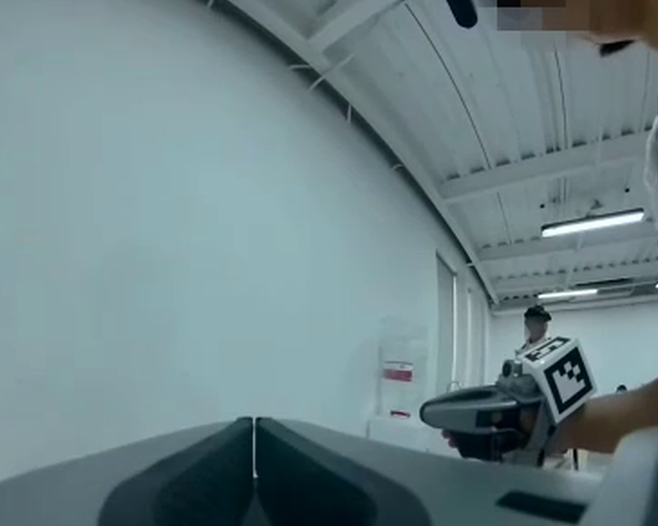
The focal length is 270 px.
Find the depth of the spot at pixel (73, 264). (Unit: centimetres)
Roughly 49.8 centimetres.
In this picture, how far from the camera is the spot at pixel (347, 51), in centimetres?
Roughly 157.1 centimetres.
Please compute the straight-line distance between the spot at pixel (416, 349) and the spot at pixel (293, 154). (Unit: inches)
Roughly 48.2 inches.
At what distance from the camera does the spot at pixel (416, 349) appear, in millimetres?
Roughly 1511 millimetres.
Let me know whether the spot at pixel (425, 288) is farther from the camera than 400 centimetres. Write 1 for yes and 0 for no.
0
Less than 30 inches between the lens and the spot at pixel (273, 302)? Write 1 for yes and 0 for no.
0
